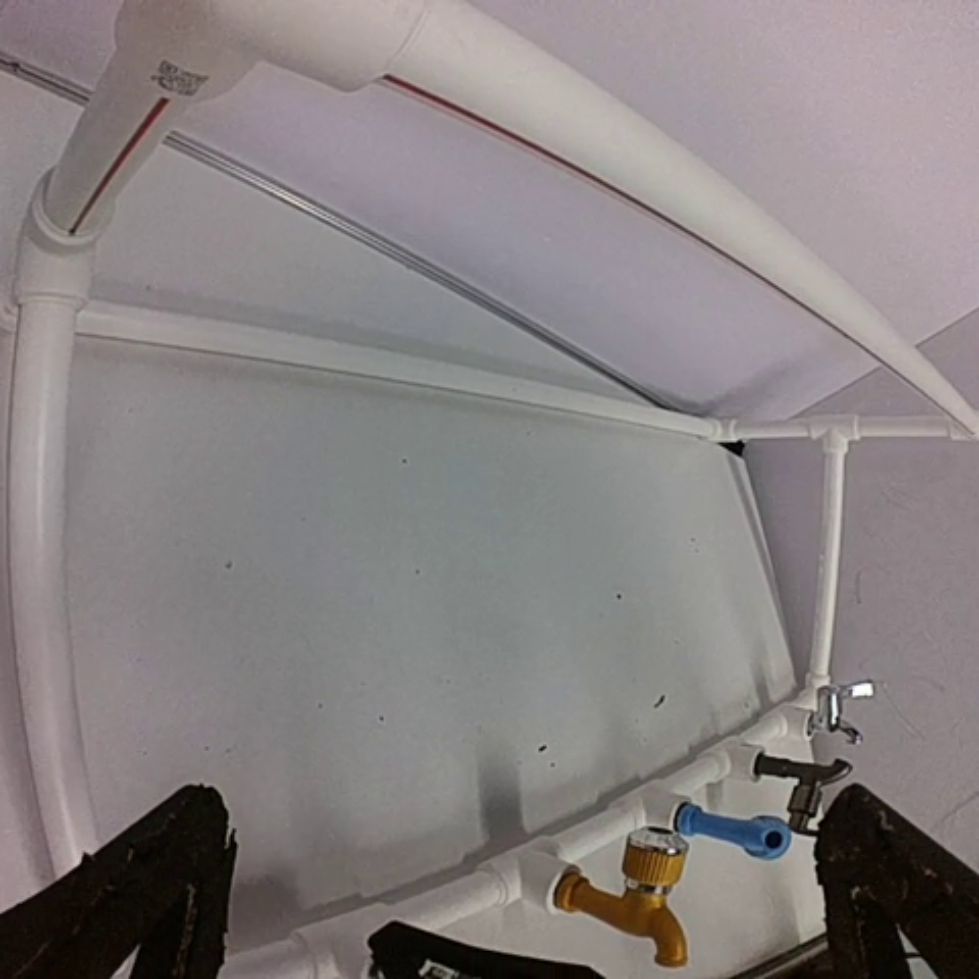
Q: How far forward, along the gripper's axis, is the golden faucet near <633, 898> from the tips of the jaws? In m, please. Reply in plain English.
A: Still 0.157 m.
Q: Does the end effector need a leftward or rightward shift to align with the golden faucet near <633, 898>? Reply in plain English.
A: Right, as far as I can tell.
